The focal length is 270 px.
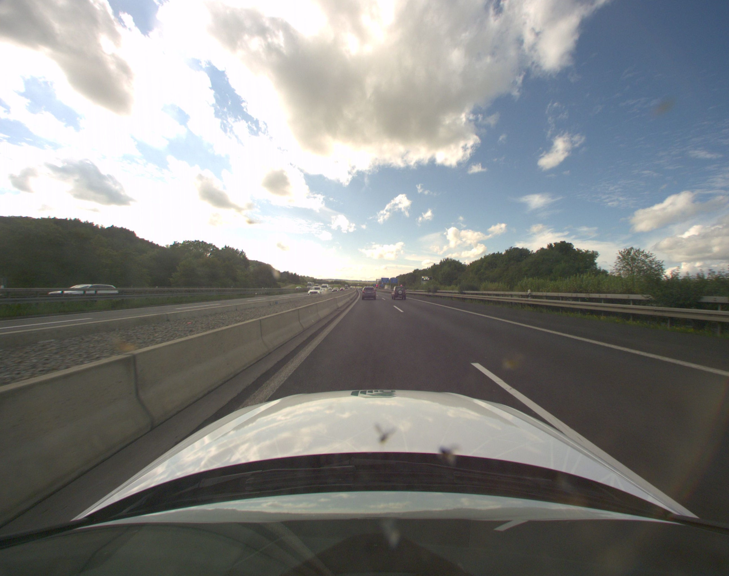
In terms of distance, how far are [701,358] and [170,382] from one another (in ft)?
31.0

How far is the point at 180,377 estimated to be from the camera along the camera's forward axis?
376 cm

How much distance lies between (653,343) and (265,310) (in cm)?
1178

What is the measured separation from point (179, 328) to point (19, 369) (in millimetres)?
3000

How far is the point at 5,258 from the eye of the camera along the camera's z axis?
32.4 m

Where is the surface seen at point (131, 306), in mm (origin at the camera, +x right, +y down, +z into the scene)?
(-19404, 1664, 22248)

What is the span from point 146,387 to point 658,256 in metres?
74.8

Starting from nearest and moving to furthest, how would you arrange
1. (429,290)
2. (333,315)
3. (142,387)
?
(142,387), (333,315), (429,290)

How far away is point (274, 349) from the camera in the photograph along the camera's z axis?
6991 millimetres

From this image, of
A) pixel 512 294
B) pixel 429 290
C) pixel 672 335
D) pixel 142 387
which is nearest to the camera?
pixel 142 387

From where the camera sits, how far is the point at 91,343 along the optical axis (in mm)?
4254

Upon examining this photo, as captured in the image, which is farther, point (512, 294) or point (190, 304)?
point (190, 304)

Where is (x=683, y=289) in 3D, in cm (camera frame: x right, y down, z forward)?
(1028, 11, 894)

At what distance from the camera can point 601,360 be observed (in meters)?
5.49

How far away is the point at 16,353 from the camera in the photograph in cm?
357

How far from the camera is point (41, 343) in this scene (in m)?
4.18

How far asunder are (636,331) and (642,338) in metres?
1.35

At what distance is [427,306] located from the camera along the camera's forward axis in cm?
2151

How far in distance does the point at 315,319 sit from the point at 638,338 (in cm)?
1098

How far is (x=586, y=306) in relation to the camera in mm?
12760

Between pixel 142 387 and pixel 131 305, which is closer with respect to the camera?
pixel 142 387

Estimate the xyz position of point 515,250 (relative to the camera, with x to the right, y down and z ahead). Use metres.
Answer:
(38.73, -9.48, 72.18)

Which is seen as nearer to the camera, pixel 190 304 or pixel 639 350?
pixel 639 350
